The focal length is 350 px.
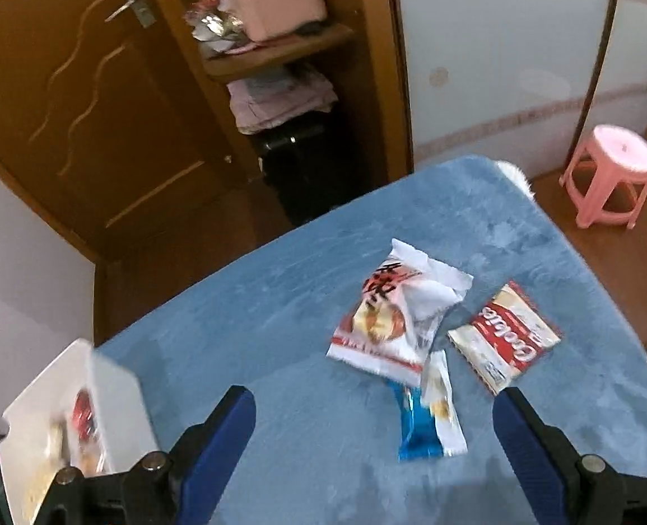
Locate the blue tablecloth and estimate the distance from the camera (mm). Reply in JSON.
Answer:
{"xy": [316, 481], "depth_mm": 233}

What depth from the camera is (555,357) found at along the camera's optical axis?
22.9 cm

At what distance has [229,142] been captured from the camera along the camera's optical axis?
128.6 centimetres

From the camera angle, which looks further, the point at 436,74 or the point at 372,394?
the point at 436,74

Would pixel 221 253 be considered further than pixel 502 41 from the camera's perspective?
Yes

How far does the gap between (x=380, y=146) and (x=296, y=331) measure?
2.020 ft

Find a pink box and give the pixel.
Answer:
[282,4]

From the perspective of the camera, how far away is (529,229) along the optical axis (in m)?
0.29

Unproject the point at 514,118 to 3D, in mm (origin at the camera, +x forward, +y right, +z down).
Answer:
(832, 534, -437)

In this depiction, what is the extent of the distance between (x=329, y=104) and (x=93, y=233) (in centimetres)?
114.3

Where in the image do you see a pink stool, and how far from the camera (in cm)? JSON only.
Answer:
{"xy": [610, 173], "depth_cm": 76.4}

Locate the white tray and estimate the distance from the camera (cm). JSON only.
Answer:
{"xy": [110, 407], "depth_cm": 23.9}

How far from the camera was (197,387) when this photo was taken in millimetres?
302

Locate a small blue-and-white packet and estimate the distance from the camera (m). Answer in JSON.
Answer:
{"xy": [428, 418], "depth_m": 0.221}

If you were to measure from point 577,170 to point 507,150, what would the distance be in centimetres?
38.9

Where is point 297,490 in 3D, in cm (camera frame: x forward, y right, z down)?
(23.2, -2.7, 18.0)

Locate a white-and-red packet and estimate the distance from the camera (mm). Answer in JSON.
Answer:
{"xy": [394, 314], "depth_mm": 235}

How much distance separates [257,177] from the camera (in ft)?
4.76

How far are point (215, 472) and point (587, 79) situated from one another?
4.212 feet

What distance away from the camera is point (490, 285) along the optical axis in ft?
0.91

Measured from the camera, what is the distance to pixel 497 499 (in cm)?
18.7

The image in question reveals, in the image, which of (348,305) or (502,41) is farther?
(502,41)

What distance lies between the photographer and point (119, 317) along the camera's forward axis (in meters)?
1.27
